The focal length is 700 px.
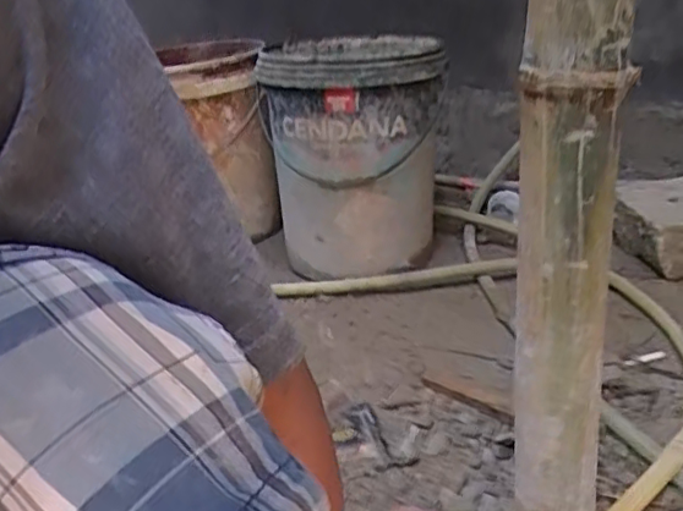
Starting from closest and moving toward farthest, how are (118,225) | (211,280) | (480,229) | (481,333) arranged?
(118,225) → (211,280) → (481,333) → (480,229)

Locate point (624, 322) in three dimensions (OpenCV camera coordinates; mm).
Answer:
(390, 92, 960)

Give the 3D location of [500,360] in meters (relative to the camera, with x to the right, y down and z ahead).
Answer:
(0.208, 0.138, 0.918)

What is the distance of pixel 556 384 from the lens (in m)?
0.56

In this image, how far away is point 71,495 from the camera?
148 mm

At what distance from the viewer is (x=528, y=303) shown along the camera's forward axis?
1.782 feet

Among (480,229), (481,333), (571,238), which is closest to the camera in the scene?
(571,238)

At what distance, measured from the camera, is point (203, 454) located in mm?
171

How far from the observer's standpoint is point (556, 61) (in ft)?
1.47

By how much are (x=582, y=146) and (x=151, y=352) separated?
0.38m

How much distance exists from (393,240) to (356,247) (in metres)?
0.06

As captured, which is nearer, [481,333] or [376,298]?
[481,333]

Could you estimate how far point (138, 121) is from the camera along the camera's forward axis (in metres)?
0.21

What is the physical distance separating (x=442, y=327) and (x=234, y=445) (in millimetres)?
826

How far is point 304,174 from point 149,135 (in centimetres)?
83.1

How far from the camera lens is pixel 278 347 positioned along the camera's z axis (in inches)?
10.38

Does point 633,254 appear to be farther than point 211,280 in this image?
Yes

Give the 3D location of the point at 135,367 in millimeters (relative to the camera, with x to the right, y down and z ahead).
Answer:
(-51, 28, 173)

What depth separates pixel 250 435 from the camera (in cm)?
18.7

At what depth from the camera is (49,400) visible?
0.15 metres

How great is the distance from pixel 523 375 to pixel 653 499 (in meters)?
0.20

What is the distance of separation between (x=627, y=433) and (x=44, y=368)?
2.316ft
